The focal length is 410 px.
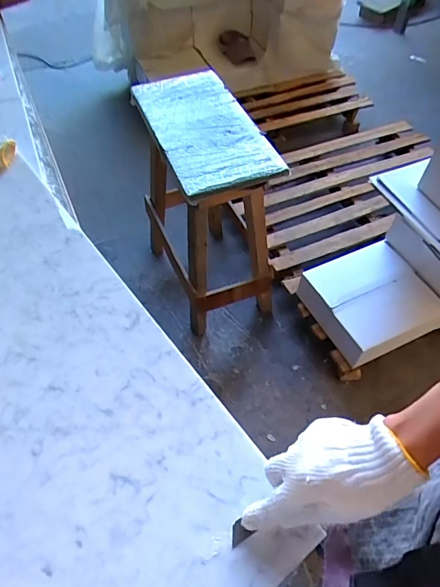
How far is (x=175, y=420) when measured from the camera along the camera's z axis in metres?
0.451

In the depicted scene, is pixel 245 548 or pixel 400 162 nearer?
pixel 245 548

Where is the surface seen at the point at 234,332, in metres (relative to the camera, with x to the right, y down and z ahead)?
(0.048, 0.133, 1.422)

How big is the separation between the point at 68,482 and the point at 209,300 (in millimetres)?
883

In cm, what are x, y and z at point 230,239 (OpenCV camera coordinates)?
(4.3, -21.8, 168.0)

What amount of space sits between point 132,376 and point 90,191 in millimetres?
1536

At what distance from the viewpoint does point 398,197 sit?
110.1 centimetres

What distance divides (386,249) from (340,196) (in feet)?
1.178

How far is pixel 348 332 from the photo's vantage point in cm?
118.1

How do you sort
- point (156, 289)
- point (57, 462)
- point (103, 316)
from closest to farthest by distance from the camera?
point (57, 462), point (103, 316), point (156, 289)

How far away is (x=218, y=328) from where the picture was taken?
142.3 cm

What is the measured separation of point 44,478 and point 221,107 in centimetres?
98.8

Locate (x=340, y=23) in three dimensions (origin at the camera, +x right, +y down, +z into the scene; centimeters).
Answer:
(55.1, -123.5, 189.5)

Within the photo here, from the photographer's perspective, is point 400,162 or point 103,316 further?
point 400,162

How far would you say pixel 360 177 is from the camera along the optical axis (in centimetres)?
159.8

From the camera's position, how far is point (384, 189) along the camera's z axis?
113.2 centimetres

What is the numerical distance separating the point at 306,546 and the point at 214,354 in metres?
1.004

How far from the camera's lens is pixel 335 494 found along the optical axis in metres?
0.340

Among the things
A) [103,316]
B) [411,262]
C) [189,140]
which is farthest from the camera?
[411,262]

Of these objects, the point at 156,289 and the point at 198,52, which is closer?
the point at 156,289

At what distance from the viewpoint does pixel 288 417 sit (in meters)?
1.245

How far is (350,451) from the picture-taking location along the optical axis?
13.72 inches

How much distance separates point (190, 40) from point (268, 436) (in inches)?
79.26
